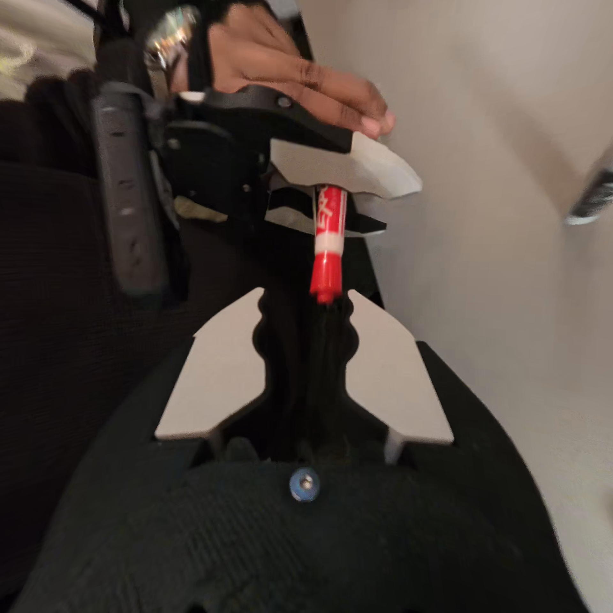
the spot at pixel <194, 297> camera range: 264 mm
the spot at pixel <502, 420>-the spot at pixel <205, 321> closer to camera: the spot at pixel <502, 420>
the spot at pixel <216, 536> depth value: 44 mm
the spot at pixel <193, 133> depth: 127 mm
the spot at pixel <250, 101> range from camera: 115 mm
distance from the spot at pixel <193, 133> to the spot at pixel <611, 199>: 206 mm
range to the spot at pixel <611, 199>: 124 mm
